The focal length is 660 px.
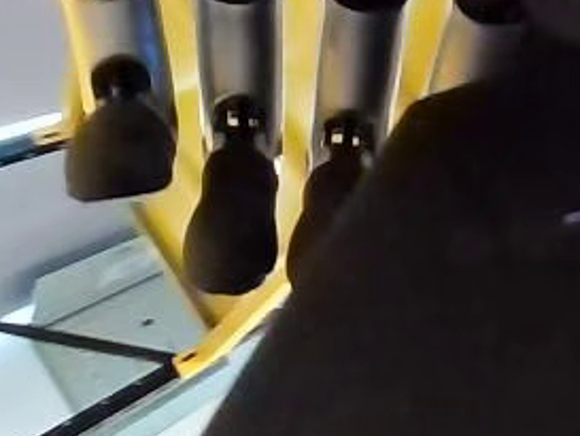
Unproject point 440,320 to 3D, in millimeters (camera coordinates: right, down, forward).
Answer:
(14, 9, 60)

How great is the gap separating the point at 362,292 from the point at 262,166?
0.07 m

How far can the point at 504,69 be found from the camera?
0.246ft

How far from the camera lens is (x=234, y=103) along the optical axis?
0.443ft

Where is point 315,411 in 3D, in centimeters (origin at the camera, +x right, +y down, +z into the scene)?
(0.2, 1.8, 5.9)

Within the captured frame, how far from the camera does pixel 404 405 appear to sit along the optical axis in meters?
0.06

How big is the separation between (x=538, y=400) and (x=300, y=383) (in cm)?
2.1

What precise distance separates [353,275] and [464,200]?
13 millimetres

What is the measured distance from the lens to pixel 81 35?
0.12 m

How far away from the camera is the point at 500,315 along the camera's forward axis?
58 mm

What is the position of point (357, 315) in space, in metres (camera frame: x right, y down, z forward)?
(0.007, 0.010, 0.064)

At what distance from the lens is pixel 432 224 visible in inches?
2.62

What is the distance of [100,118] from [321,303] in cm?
7.1

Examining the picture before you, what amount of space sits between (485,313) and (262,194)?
79 millimetres

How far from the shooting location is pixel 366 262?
6.7cm

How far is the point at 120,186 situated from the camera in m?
0.13

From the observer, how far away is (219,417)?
0.06 metres

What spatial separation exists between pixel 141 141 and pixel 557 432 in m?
0.09
